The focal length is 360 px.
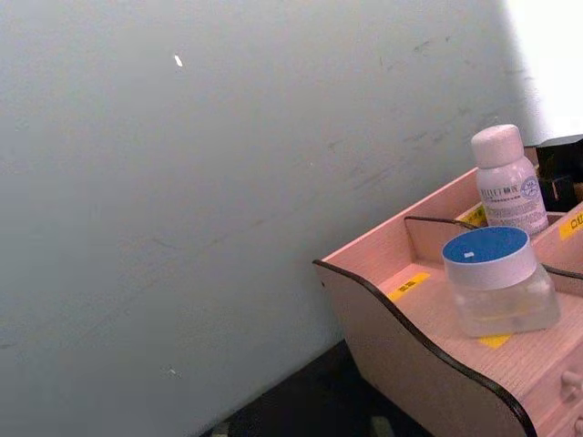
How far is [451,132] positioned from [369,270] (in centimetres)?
21.7

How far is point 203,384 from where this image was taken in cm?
41.2

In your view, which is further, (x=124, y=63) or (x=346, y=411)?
(x=346, y=411)

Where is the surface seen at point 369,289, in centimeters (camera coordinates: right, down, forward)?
(5.9, 6.0, 27.8)

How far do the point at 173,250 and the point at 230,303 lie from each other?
0.290 ft

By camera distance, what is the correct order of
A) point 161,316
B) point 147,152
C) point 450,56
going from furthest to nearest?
point 450,56, point 161,316, point 147,152

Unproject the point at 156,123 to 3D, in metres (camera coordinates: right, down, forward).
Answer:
(-0.129, -0.085, 0.338)

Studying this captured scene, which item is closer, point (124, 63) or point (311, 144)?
point (124, 63)

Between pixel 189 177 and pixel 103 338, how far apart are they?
18.6 cm

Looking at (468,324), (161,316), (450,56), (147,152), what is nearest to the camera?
(468,324)

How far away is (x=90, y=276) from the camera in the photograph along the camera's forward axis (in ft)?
1.136

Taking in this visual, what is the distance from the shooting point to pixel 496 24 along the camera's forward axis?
43.8 cm

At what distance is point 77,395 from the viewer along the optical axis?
1.199 feet

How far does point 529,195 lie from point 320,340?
287mm

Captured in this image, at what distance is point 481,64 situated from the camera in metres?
0.443

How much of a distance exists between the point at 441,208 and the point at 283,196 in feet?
0.598

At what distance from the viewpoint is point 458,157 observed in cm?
46.8

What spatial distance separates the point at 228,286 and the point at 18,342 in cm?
20.2

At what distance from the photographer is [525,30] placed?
0.456 m

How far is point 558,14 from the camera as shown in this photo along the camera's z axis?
18.44 inches

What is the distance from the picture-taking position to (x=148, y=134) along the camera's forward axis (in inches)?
13.31

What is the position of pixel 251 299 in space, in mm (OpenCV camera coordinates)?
(-47, 99, 409)
